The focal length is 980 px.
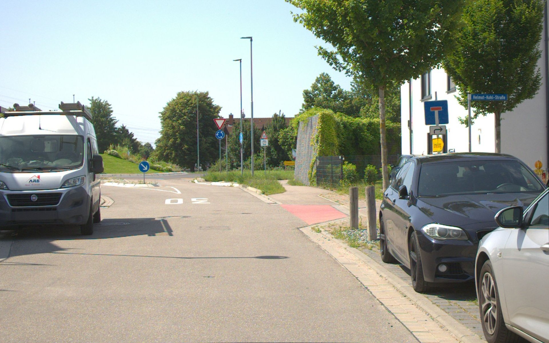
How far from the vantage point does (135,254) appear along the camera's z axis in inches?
585

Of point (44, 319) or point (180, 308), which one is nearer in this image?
point (44, 319)

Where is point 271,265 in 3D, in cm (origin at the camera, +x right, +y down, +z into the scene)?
(-1, 134, 1357)

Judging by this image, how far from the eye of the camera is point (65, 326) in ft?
28.4

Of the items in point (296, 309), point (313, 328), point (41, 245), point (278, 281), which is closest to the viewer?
point (313, 328)

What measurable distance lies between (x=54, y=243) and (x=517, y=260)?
11.6m

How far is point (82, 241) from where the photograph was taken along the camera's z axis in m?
17.5

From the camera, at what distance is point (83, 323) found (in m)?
8.95

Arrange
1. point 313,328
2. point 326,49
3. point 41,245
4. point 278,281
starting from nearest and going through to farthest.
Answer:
point 313,328 < point 278,281 < point 41,245 < point 326,49

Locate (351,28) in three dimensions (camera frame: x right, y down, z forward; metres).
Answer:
(1.38, -2.42, 17.09)

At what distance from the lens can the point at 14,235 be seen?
1991cm

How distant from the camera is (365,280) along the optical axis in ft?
38.8

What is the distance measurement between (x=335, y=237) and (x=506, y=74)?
27.3 feet

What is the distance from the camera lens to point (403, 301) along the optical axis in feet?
33.3

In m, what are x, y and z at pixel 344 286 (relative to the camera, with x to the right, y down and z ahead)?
(0.83, 1.36, 11.32)

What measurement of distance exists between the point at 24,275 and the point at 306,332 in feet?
17.4

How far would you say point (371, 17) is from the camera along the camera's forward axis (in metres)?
16.2

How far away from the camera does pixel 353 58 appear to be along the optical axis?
18.2 metres

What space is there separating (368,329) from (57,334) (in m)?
2.65

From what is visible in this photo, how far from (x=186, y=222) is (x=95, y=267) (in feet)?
28.8

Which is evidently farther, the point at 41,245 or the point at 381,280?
the point at 41,245

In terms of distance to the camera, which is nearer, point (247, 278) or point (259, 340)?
point (259, 340)

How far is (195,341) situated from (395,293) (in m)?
3.31
